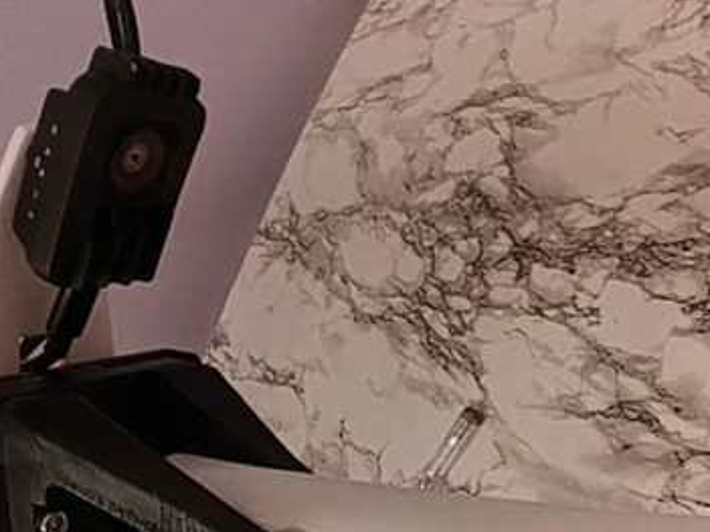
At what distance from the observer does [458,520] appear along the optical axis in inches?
4.45

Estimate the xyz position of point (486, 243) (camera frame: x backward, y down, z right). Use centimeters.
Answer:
(-49.3, -1.6, 9.4)

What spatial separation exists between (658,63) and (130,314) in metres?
0.57

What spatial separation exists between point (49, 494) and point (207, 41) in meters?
0.69

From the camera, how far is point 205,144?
0.76 m

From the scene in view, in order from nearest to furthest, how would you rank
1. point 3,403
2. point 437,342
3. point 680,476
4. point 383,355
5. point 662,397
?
point 3,403 < point 680,476 < point 662,397 < point 437,342 < point 383,355

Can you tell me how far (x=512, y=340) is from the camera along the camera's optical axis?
443 millimetres

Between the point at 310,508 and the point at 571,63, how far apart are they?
455 mm

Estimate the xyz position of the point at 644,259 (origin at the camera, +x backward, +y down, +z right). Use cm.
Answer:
(-39.3, -0.6, 17.2)

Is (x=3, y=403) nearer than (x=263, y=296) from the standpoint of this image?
Yes

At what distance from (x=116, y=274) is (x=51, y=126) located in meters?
0.04

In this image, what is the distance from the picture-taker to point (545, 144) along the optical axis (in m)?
0.49

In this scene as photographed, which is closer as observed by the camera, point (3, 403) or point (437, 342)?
point (3, 403)

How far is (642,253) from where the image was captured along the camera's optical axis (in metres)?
0.40

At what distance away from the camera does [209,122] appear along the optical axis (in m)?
0.76

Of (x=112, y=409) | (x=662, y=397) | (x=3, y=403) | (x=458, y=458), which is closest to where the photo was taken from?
(x=3, y=403)

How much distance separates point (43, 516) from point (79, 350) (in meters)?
0.06

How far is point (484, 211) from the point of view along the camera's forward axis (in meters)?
0.51

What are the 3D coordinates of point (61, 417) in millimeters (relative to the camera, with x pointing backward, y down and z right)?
(-139, 31, -64)

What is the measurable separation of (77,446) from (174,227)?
64.2 centimetres

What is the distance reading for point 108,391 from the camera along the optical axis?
0.17 m

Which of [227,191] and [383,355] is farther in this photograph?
[227,191]

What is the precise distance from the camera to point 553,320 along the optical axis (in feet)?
1.40
